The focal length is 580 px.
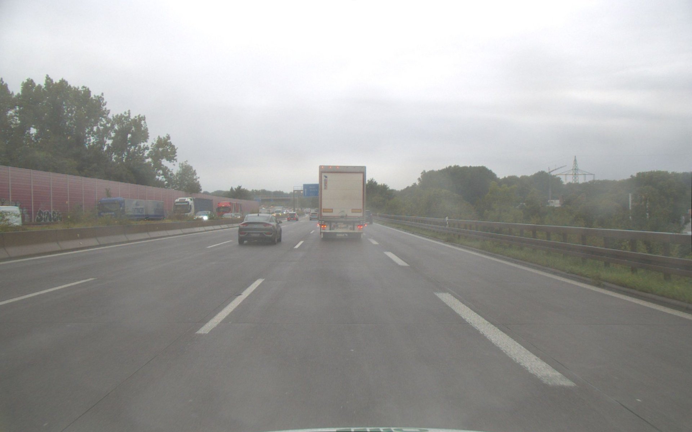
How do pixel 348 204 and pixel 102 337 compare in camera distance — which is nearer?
pixel 102 337

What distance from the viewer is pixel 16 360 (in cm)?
605

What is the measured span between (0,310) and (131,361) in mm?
4471

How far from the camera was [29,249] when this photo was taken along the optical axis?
19.5m

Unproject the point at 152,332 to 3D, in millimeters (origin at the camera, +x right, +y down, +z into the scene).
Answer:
(-2574, 1480, 7534)

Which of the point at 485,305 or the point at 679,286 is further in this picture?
the point at 679,286

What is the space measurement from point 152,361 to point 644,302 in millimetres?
8429

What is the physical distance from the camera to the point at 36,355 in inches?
246

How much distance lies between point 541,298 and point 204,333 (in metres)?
6.25

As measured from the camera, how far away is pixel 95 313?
351 inches

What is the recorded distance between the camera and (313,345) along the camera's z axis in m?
6.77

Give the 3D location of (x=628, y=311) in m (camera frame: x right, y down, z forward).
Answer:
(4.45, 1.53, 9.36)

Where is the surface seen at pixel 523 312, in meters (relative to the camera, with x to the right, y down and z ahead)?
(2.72, 1.51, 9.21)

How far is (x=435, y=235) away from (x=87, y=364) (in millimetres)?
29866

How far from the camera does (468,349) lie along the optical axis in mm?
6716

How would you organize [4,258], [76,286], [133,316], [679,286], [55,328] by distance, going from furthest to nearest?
[4,258], [76,286], [679,286], [133,316], [55,328]

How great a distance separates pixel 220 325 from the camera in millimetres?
8099

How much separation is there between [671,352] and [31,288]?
37.8 ft

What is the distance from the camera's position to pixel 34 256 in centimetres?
1965

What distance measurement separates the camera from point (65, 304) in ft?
31.9

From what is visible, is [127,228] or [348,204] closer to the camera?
[127,228]

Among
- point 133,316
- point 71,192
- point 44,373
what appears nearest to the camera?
point 44,373

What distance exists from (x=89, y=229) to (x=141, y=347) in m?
19.8
